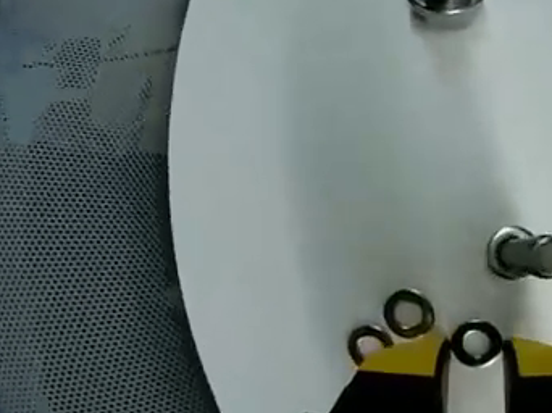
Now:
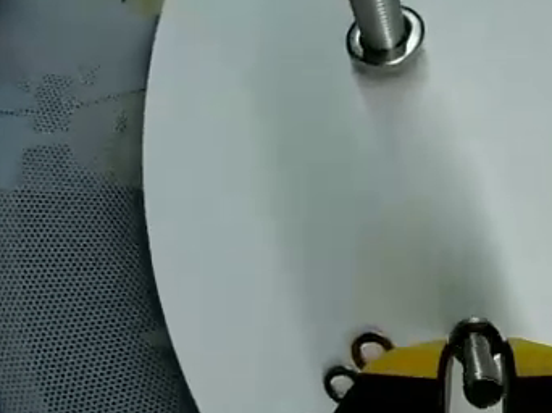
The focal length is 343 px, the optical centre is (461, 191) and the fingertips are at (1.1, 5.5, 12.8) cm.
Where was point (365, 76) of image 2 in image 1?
[422, 25]
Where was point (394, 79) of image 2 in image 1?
[451, 33]
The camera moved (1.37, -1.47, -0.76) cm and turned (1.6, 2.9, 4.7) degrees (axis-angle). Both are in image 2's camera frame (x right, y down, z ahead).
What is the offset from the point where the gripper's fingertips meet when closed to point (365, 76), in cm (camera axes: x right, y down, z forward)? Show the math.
In image 1: (422, 25)
Lens distortion: too large to triangulate
Estimated depth ≈ 15.4 cm
Right of the camera ≈ -4.6 cm
Down from the camera ≈ -5.6 cm
Offset = (right, down, depth) − fingertips = (-4.6, -5.6, 15.4) − (1.1, 5.5, 12.8) = (-5.7, -11.1, 2.6) cm
Between the fingers? no
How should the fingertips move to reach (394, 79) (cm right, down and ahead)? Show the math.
In image 1: (451, 33)
Lens distortion: too large to triangulate
Estimated depth ≈ 15.5 cm
Right of the camera ≈ -3.2 cm
Down from the camera ≈ -5.3 cm
Offset = (right, down, depth) − fingertips = (-3.2, -5.3, 15.5) − (1.1, 5.5, 12.8) = (-4.3, -10.8, 2.7) cm
Between the fingers? no
